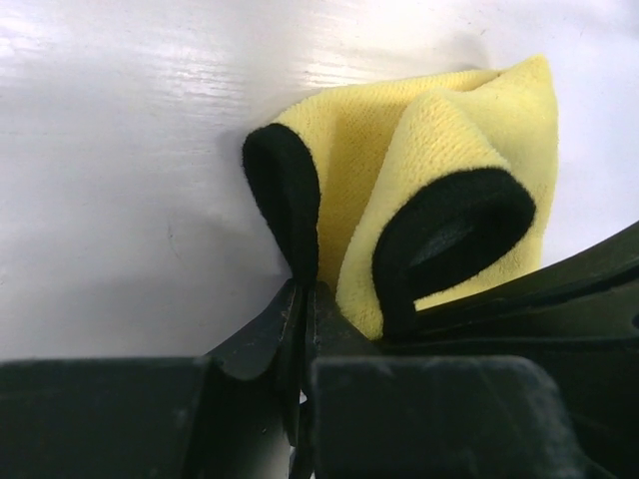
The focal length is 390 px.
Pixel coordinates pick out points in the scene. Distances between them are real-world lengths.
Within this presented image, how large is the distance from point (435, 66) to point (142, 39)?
112 mm

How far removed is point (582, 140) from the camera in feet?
0.800

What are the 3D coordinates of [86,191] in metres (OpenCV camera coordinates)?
(-0.062, -0.014, 0.102)

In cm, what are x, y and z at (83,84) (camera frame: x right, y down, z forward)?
(-5.9, -4.0, 9.6)

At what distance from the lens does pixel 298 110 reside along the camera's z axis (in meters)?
0.123

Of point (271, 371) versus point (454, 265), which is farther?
point (454, 265)

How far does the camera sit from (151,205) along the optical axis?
0.112 metres

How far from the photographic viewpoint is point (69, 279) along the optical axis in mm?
105

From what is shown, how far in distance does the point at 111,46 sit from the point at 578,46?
0.770 ft

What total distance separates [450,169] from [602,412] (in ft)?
0.197

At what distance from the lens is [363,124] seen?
12.8cm

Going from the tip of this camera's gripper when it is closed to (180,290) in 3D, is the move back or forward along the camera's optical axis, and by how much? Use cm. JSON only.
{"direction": "back", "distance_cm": 2.6}

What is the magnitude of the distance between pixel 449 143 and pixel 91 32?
0.301ft

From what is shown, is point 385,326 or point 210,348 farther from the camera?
point 210,348

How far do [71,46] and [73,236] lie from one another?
0.047m

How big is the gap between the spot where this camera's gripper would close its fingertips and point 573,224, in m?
0.217

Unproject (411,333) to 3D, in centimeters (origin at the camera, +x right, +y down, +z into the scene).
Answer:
(2.5, 2.4, 10.7)

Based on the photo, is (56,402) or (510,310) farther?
(510,310)

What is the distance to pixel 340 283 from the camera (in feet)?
0.367

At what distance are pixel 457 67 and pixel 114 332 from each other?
16.6 cm

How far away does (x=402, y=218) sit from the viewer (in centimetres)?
9.6

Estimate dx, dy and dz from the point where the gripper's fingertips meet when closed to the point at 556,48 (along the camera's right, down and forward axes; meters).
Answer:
(0.129, -0.119, 0.053)

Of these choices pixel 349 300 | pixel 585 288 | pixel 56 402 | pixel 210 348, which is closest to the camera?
pixel 56 402

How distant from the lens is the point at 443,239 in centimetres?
11.2

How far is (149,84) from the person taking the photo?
4.08 inches

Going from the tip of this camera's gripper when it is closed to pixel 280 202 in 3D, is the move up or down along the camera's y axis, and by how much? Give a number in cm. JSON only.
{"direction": "up", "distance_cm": 3.0}

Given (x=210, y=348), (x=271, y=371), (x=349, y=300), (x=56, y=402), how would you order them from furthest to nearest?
(x=210, y=348)
(x=349, y=300)
(x=271, y=371)
(x=56, y=402)
